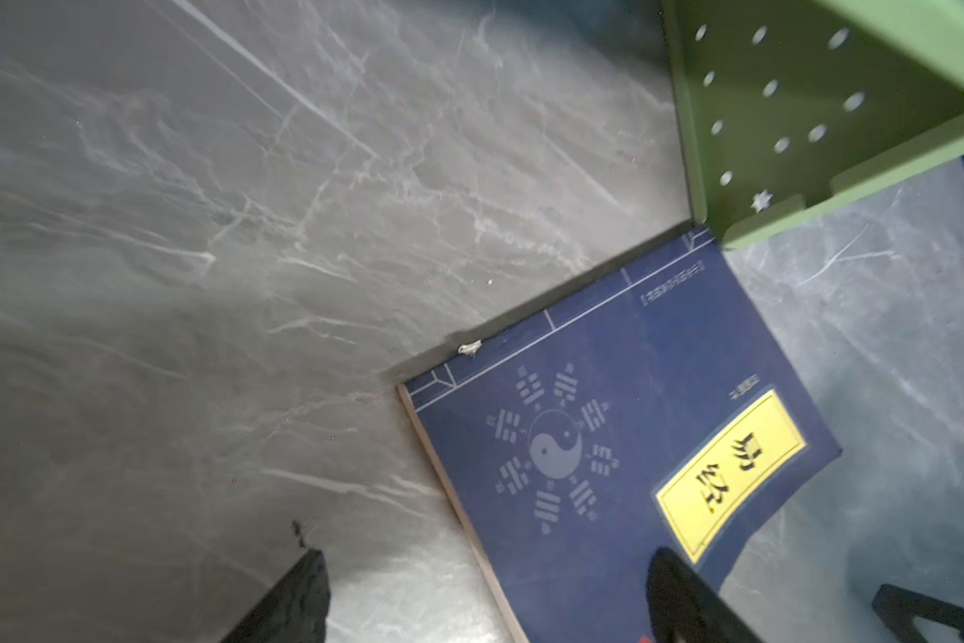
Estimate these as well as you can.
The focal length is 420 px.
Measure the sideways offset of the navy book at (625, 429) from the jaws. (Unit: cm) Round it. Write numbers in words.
Right: six centimetres

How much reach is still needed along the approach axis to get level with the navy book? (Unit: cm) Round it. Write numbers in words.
Eight centimetres

